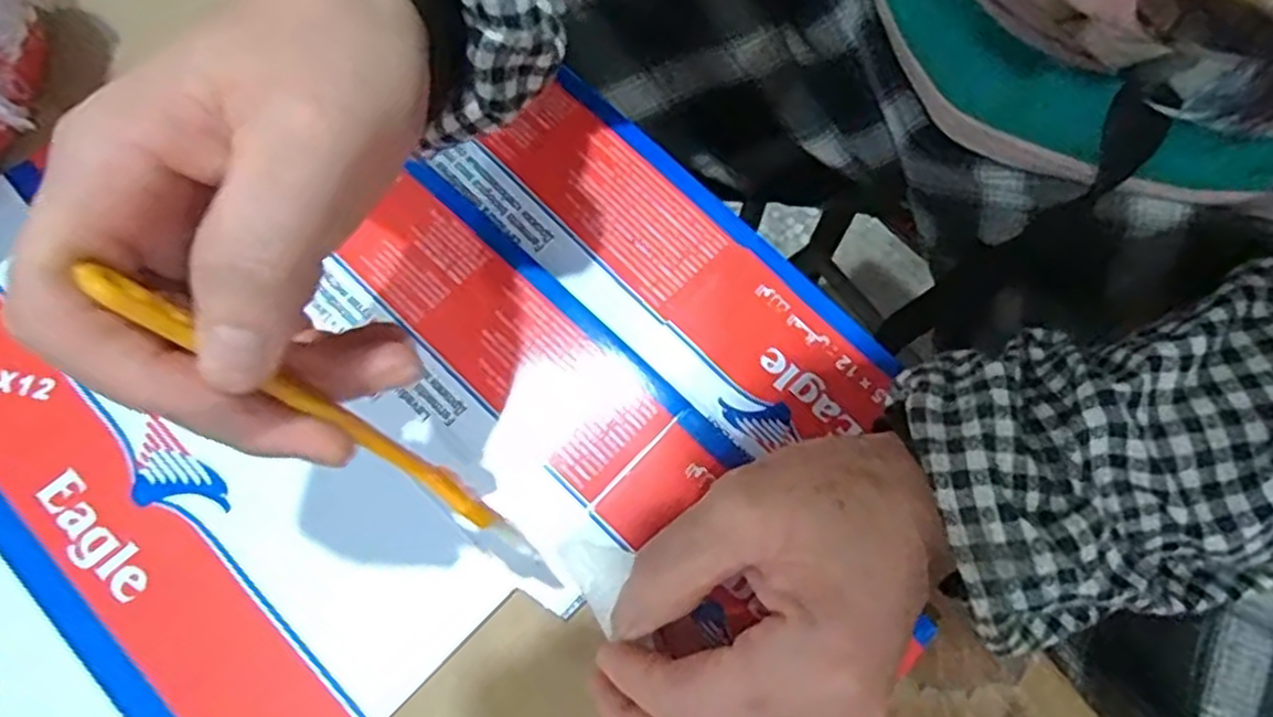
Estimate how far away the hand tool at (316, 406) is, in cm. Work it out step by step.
Edges: (74, 264), (520, 534)
True size across the line of sight ≈ 12.6 cm
Size in the image = sqrt((520 - 74)^2 + (534 - 264)^2) = 521 px
Focal length ≈ 790 px
Depth = focal length * true size / size in the image = 790 * 12.6 / 521 = 19.1 cm
